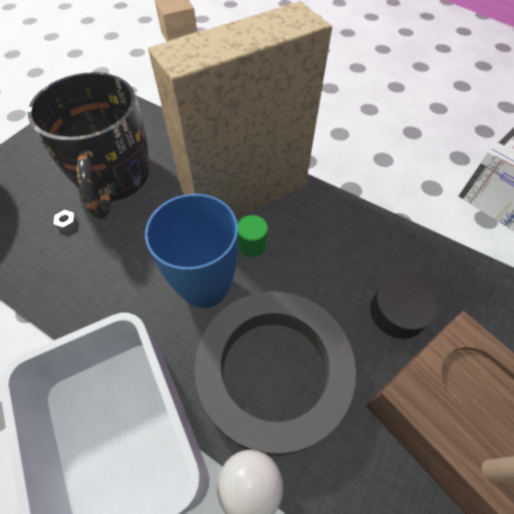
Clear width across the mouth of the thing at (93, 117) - 81 mm
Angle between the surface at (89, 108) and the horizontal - 87 degrees
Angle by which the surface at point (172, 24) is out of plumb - 0 degrees
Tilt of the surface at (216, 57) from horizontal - 0 degrees
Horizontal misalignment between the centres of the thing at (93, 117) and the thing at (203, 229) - 165 mm
